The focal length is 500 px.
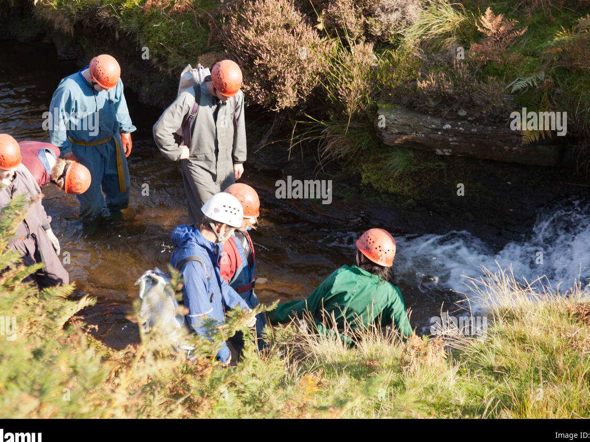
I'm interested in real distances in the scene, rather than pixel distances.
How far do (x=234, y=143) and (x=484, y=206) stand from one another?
351 cm

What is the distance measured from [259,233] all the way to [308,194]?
1.04m

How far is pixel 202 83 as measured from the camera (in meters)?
5.51

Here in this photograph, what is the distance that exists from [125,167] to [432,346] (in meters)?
4.61

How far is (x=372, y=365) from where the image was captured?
382cm

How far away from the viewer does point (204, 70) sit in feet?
18.9

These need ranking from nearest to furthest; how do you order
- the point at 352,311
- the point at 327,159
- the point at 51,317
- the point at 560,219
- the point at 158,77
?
the point at 51,317, the point at 352,311, the point at 560,219, the point at 327,159, the point at 158,77

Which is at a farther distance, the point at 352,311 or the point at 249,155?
the point at 249,155

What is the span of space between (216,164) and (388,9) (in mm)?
3835

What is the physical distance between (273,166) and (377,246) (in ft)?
14.1

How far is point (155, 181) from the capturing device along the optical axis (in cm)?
799

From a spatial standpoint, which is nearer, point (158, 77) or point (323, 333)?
point (323, 333)

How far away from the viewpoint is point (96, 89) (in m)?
5.86

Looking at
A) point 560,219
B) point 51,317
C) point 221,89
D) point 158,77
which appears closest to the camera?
point 51,317

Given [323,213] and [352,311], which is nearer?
[352,311]

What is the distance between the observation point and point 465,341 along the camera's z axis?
14.0 feet

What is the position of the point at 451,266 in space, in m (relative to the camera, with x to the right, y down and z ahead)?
(1.96, 0.57, 6.20)

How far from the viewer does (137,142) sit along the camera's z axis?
355 inches

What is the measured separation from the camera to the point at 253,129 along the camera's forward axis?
27.3 feet

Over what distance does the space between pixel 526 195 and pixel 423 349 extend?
12.6 feet

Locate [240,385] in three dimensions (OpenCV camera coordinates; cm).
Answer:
(-31, 94, 285)

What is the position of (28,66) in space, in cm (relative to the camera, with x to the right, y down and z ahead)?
(-620, -360, 1164)

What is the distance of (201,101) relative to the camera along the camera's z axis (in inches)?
214
